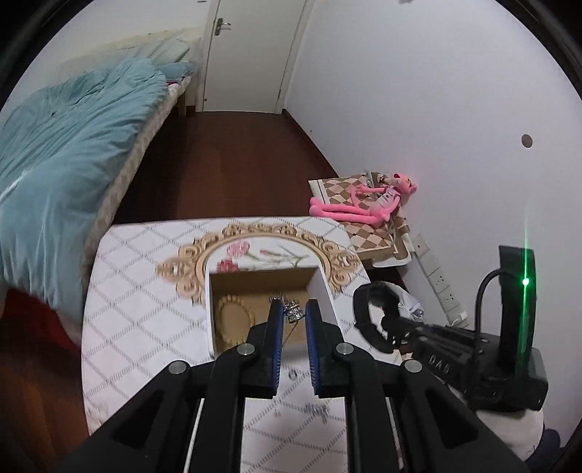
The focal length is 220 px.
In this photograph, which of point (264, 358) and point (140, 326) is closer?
point (264, 358)

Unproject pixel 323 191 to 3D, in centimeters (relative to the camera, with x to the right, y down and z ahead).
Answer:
(14.1, -25.6, 100.1)

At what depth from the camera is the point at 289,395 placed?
11.07 inches

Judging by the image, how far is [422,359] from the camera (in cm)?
12.4

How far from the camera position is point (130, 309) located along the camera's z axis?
0.29 metres

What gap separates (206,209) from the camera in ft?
3.53

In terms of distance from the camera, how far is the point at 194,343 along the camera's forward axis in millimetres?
295

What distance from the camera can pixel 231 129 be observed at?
5.558 feet

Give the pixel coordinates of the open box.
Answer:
[264, 311]

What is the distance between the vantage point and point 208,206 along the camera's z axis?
3.573ft

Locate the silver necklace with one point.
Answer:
(294, 312)

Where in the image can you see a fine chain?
(288, 336)

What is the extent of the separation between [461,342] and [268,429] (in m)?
0.27

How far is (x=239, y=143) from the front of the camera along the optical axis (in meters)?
1.55

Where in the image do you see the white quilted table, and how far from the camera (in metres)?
[146,309], 0.301 metres

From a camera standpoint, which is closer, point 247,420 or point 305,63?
point 247,420

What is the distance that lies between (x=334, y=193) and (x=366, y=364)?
3.236ft

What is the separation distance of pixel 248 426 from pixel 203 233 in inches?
14.11

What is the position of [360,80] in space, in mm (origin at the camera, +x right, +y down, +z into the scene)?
(397, -980, 1001)

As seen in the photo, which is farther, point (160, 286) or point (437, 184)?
point (437, 184)

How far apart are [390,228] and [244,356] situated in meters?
0.98
